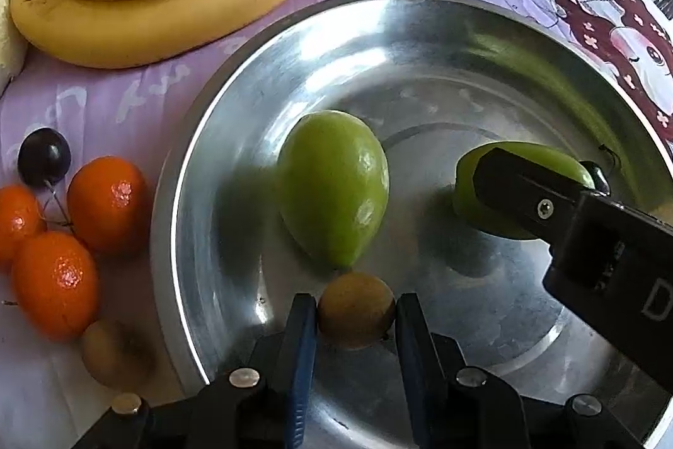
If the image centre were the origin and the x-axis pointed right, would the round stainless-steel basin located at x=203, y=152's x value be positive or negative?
Negative
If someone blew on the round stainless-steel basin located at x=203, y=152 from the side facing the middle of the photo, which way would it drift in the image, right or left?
Left
